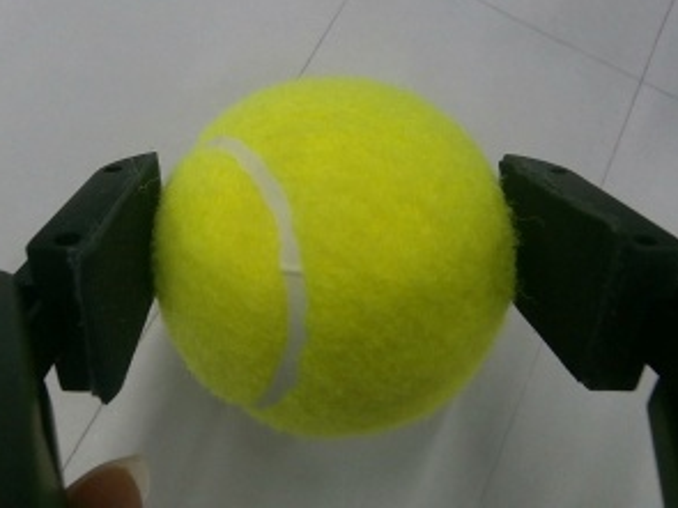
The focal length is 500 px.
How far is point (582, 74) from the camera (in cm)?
15.4
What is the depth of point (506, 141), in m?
0.146
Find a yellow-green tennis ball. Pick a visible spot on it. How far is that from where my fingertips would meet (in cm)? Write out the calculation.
Where the fingertips would meet: pixel (318, 210), depth: about 10.8 cm
Yellow-green tennis ball: pixel (334, 231), depth: about 7.6 cm
Ahead = object depth - fingertip depth = 7.6 - 10.8 = -3.2 cm
Right of the fingertips: about 0.1 cm
Down from the fingertips: about 0.4 cm
Total distance = sqrt(ahead^2 + right^2 + down^2) = sqrt((-3.2)^2 + 0.1^2 + 0.4^2) = 3.2 cm
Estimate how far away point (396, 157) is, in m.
0.081
